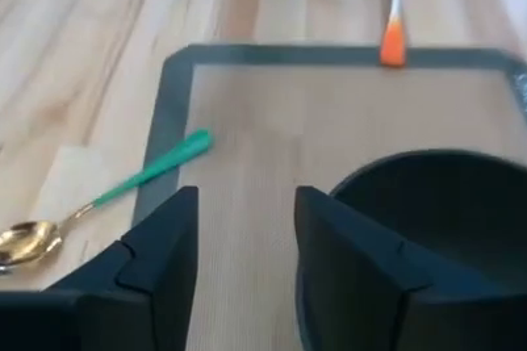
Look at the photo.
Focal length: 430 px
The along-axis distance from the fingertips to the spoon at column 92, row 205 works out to 6 inches.
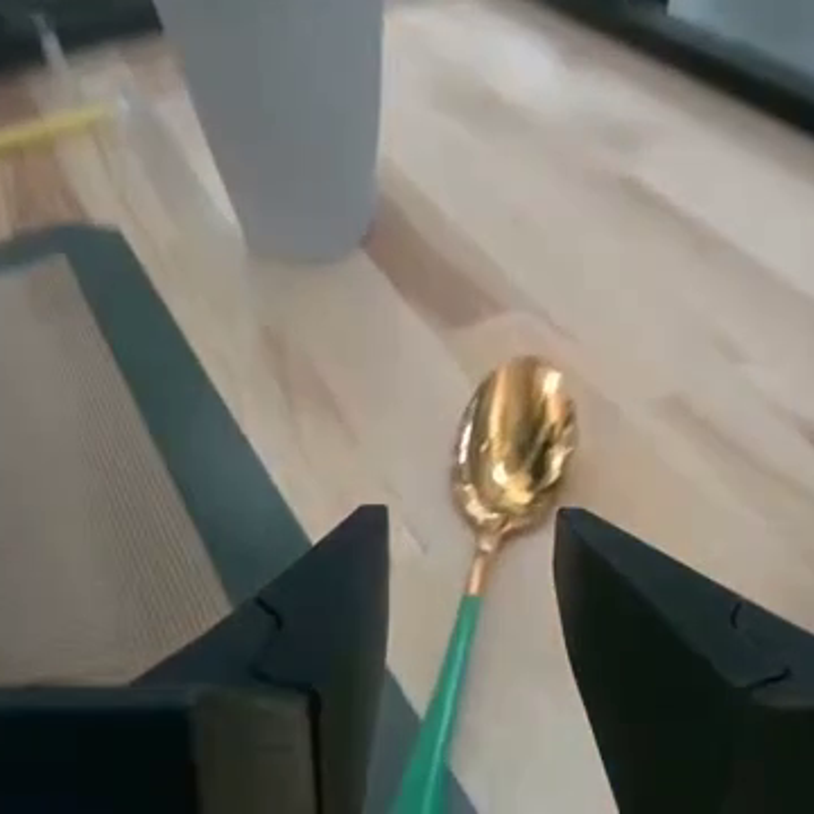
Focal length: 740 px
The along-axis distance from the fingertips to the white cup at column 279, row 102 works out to 6 inches.
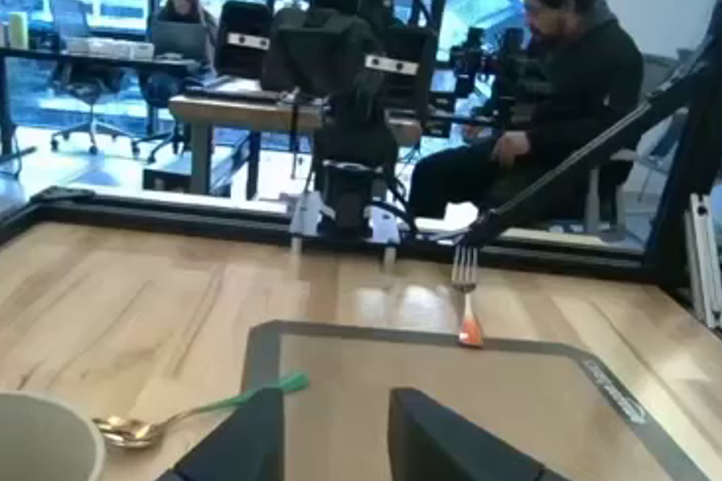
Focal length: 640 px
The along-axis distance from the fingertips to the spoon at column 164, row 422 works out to 10 inches.
